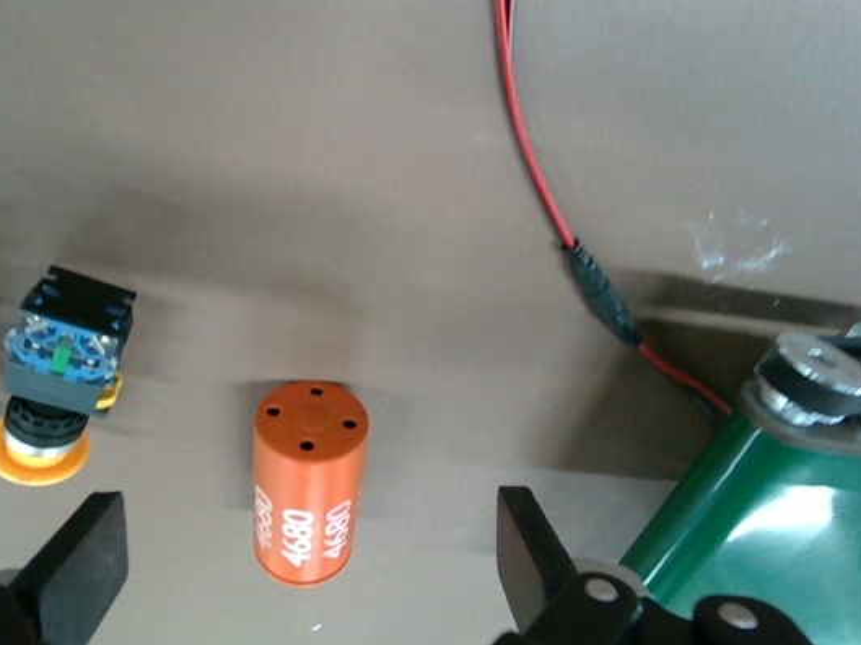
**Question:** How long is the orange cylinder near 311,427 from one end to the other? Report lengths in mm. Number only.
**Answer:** 88

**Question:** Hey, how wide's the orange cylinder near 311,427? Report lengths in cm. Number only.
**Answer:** 4.1

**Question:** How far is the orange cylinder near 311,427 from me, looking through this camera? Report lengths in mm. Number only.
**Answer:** 246

